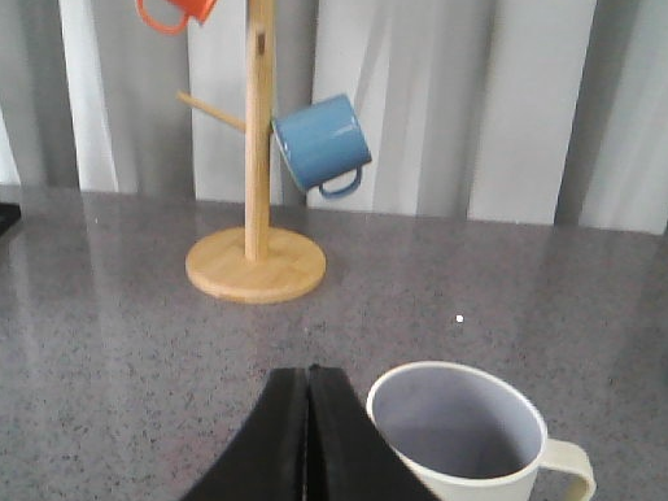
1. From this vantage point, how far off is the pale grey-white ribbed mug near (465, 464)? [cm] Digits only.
36.1
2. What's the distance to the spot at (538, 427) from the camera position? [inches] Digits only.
12.0
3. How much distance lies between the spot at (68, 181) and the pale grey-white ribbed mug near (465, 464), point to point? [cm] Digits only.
61.3
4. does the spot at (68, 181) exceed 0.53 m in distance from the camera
Yes
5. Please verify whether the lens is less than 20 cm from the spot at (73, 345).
No
